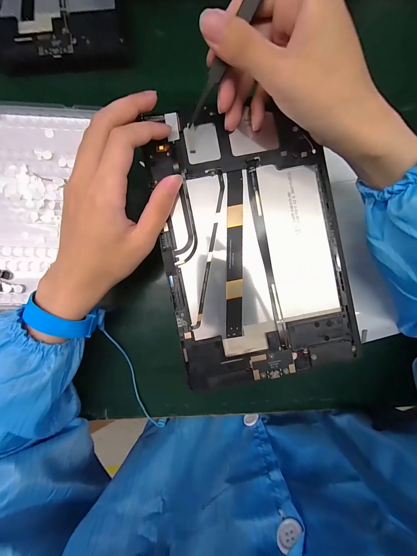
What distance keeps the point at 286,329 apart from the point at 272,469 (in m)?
0.133

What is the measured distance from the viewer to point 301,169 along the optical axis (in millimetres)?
203

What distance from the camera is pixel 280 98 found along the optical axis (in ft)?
0.521

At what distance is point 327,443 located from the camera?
0.811 ft

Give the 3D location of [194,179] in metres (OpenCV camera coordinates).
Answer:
(-0.012, -0.085, 0.201)

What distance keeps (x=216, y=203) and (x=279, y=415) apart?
0.883 ft

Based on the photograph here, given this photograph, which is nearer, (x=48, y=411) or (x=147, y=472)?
(x=48, y=411)

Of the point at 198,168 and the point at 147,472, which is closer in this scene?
the point at 198,168

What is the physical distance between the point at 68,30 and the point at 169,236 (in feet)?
0.880

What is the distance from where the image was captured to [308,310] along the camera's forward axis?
0.206m

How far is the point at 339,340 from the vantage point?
0.668 ft

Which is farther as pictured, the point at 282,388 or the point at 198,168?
the point at 282,388

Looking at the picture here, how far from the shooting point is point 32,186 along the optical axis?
24.5 centimetres

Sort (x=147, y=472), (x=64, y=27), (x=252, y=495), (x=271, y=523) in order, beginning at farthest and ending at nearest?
(x=64, y=27)
(x=147, y=472)
(x=252, y=495)
(x=271, y=523)

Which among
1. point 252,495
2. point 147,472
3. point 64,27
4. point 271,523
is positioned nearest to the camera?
point 271,523

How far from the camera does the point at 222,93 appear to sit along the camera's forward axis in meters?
0.175

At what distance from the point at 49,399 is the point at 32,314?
0.077 m

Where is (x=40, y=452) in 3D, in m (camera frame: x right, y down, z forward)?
(-0.160, 0.166, 0.221)

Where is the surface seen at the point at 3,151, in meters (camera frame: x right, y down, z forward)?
(-0.216, -0.133, 0.245)

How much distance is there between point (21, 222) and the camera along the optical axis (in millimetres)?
243

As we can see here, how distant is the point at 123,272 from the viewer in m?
0.199

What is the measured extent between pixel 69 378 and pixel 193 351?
0.125 m

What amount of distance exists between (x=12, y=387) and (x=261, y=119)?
0.301 meters
